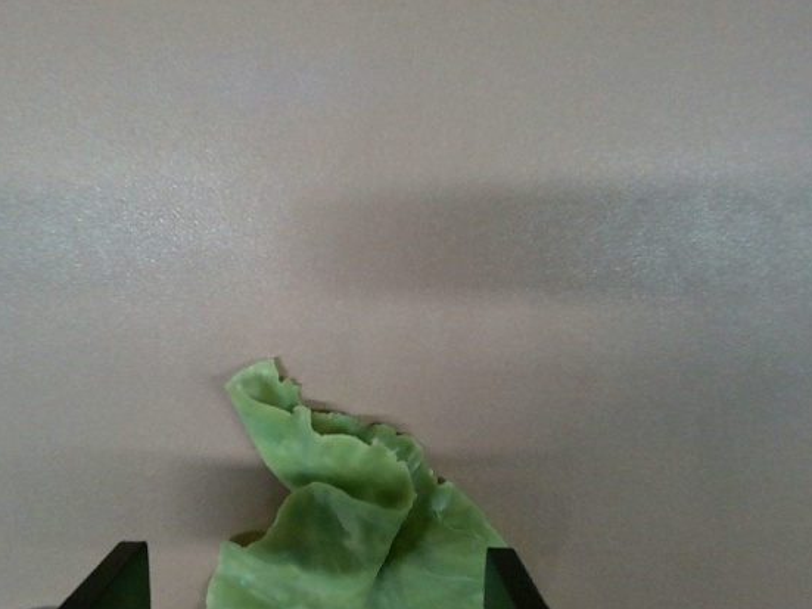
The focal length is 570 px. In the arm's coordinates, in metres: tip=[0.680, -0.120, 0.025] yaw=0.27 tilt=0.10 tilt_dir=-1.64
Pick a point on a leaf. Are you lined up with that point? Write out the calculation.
Leaf: at (354, 606)
Where the gripper would land: (321, 551)
Gap right in the image ≈ 0.009 m
Gap up in the image ≈ -0.023 m
Image right, in the arm's axes = (cos(yaw), sin(yaw)) = (cos(0.27), sin(0.27)) = (0.964, 0.267)
Image up, in the arm's axes = (-sin(yaw), cos(yaw)) = (-0.267, 0.964)
Move = gap right × image right + gap up × image up = 0.009 × (0.964, 0.267) + (-0.023) × (-0.267, 0.964) = (0.015, -0.020) m
Target = tip + move = (0.680, -0.120) + (0.015, -0.020) = (0.695, -0.140) m
Distance to move = √(0.015² + (-0.020)²) = 0.025 m
Lined up (within 0.02 m)? 0.025 ≥ 0.02, so no
